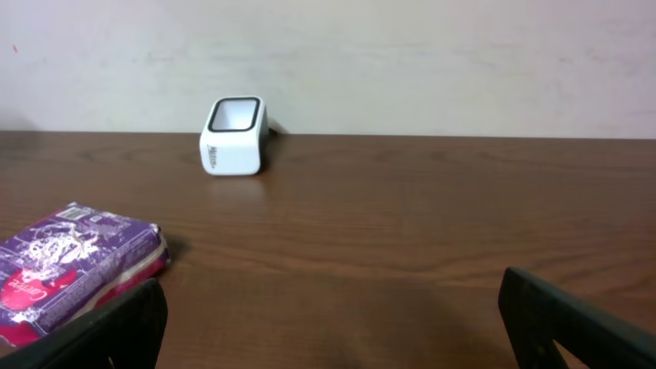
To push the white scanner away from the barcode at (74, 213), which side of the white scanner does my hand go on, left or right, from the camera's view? Left.
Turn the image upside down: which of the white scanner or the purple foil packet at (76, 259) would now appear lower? The white scanner.
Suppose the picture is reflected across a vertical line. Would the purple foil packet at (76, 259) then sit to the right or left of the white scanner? Right.
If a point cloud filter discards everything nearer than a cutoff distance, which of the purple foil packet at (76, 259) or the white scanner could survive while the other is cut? The white scanner.
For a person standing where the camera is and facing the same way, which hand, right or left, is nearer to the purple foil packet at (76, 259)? Left.
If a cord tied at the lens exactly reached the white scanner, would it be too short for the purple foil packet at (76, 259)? No.
